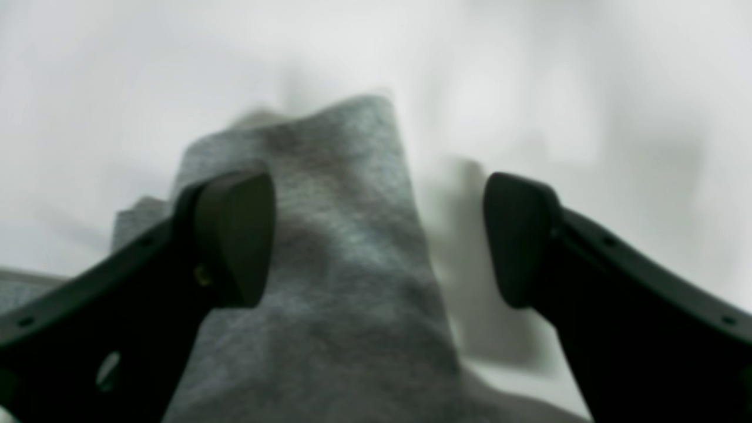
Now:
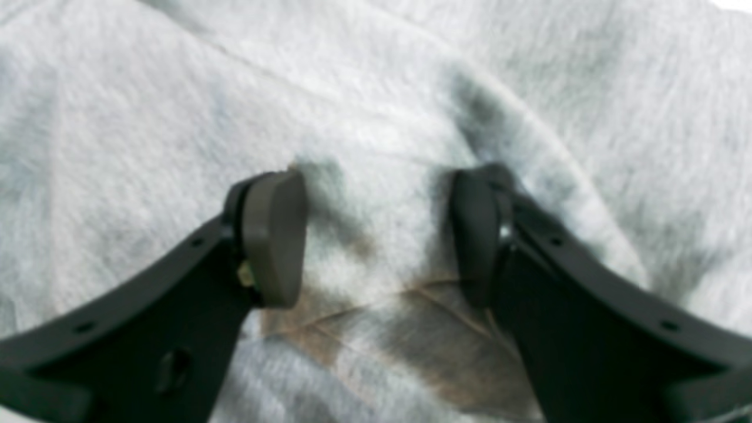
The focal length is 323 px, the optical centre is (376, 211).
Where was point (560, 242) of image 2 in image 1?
on the gripper
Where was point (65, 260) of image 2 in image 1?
out of view
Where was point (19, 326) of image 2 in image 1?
out of view
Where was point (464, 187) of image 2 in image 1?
on the gripper
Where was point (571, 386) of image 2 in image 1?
on the gripper
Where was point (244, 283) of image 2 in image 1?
on the gripper
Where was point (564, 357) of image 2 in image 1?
on the gripper
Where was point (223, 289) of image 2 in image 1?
on the gripper
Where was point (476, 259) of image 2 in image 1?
on the gripper
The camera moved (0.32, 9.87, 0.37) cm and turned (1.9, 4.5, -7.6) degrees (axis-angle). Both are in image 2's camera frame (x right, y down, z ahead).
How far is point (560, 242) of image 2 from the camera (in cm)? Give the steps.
In image 1: it moves with the camera, so can't triangulate
Depth: about 7.4 cm
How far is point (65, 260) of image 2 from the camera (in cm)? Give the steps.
In image 1: out of view, so can't triangulate
Depth: about 11.2 cm
